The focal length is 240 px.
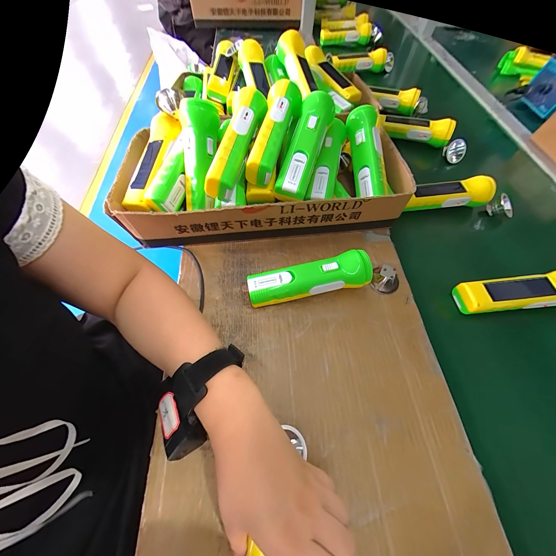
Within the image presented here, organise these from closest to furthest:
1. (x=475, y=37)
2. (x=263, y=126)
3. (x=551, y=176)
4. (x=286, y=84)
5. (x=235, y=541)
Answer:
(x=235, y=541) < (x=263, y=126) < (x=286, y=84) < (x=551, y=176) < (x=475, y=37)

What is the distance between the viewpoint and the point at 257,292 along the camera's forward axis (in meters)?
0.301

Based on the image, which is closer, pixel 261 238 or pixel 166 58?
pixel 261 238

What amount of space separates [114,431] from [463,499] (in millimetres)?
382

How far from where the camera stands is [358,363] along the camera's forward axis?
0.962 ft

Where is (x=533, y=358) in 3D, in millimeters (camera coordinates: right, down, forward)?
(386, 121, 354)

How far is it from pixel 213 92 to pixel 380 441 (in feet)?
2.129

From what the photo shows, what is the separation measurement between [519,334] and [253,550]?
43.7 centimetres

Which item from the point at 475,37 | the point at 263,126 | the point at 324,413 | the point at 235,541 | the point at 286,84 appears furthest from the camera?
the point at 475,37

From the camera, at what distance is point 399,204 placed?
1.140ft

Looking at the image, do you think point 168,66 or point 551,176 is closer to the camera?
point 551,176

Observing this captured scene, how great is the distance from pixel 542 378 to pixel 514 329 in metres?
0.085

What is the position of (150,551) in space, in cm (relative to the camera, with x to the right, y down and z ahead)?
(-11.4, 24.4, 20.9)

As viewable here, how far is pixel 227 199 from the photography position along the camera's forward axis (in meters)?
0.308

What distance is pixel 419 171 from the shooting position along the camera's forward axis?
581mm

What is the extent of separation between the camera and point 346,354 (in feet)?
0.981

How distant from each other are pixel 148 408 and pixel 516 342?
21.18 inches

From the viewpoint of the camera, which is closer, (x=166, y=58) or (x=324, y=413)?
(x=324, y=413)

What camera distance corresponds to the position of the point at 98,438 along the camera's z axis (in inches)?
10.78

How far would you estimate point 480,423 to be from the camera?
14.55 inches

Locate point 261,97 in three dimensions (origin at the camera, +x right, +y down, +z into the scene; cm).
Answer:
(-2.3, -25.3, 32.9)

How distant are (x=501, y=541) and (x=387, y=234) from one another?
365 mm

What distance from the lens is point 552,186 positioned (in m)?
0.514
